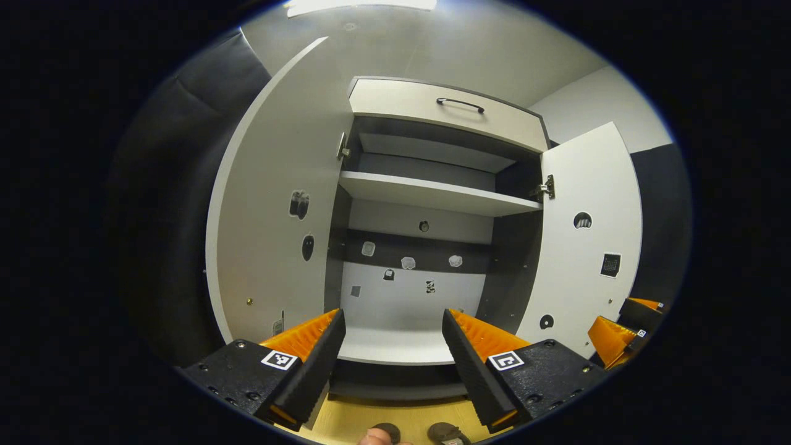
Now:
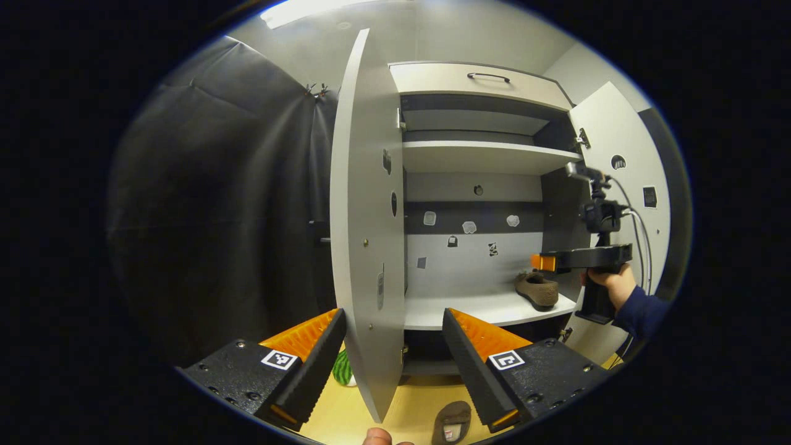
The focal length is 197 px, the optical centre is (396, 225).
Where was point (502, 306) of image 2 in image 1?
[436, 344]
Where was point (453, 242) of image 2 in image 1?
[390, 275]
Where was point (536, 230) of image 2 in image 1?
[478, 273]
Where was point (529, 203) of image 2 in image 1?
[476, 244]
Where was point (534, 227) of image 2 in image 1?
[477, 270]
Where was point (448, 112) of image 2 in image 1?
[407, 140]
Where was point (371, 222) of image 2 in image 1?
[262, 282]
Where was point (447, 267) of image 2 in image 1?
[381, 300]
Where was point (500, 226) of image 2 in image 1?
[441, 265]
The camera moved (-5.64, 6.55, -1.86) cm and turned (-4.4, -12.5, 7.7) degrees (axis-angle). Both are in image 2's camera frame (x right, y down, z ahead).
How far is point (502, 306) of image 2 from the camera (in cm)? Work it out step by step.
In image 1: (436, 344)
Lens distortion: too large to triangulate
Estimated depth: about 47.5 cm
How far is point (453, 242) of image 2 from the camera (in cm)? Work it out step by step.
In image 1: (390, 275)
Lens distortion: too large to triangulate
Estimated depth: about 63.4 cm
